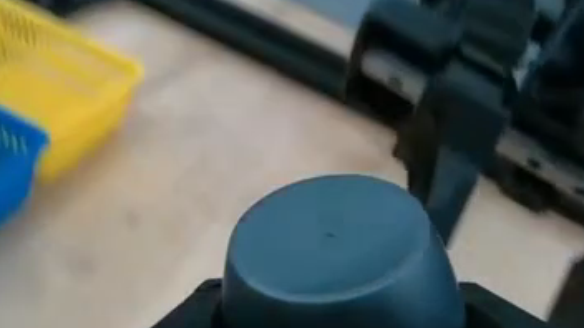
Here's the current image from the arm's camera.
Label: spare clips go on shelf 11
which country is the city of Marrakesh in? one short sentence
Marrakesh is in Morocco.
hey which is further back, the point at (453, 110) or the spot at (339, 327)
point at (453, 110)
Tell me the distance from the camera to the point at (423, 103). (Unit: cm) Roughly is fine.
19
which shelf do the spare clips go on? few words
Shelf 11
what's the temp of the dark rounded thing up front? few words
Can't tell from a photo
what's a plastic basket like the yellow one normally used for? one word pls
Storage
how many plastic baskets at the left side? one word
Two
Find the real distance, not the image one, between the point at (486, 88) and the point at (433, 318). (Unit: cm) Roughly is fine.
12
